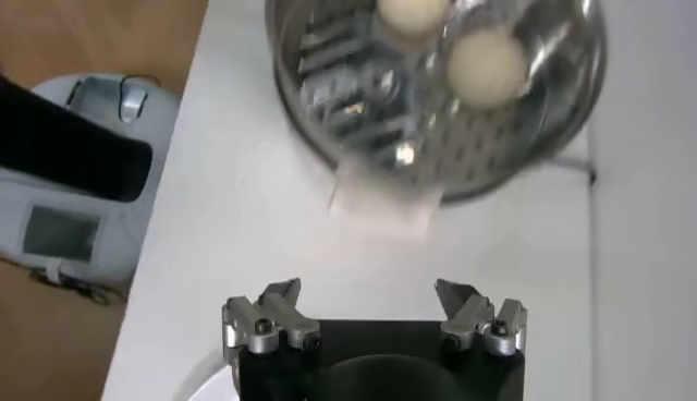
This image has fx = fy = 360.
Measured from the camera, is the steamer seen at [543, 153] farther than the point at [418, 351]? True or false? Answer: true
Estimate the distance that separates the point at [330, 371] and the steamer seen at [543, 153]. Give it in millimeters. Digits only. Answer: 243
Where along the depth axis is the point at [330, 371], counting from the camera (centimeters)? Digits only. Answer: 13.3
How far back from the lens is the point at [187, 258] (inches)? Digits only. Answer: 17.4
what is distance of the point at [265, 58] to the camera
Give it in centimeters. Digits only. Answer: 51.3
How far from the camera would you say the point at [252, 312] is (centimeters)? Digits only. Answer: 16.2
